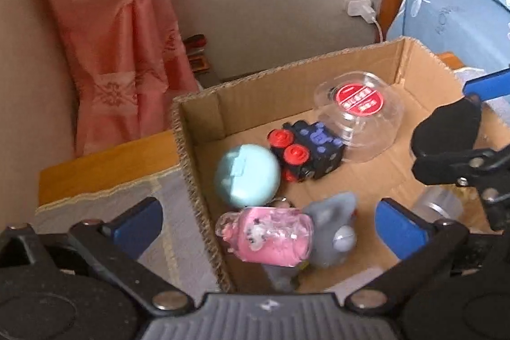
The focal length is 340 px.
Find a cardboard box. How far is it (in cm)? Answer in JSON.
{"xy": [219, 118], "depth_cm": 29.8}
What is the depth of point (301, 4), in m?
1.040
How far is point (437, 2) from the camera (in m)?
0.788
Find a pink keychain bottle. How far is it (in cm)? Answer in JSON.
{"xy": [259, 235], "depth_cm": 17.8}
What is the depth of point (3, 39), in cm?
35.2
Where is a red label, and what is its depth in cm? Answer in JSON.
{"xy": [354, 98], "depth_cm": 29.2}
